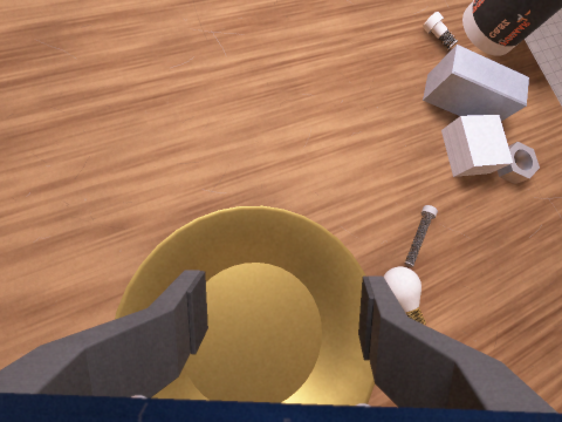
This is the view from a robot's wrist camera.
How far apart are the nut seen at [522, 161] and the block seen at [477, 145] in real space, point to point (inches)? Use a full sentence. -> The actual distance between the nut seen at [522, 161] and the block seen at [477, 145] is close to 2.8 inches.
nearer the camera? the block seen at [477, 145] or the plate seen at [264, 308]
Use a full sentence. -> Comparing the block seen at [477, 145] with the plate seen at [264, 308], the nearer to the camera is the plate.
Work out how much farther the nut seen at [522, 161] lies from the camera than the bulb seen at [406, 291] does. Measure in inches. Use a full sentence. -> How much farther the nut seen at [522, 161] is than the bulb seen at [406, 291] from the camera: 3.0 inches.
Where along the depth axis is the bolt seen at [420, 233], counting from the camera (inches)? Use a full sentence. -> The photo places the bolt seen at [420, 233] at a depth of 11.5 inches.
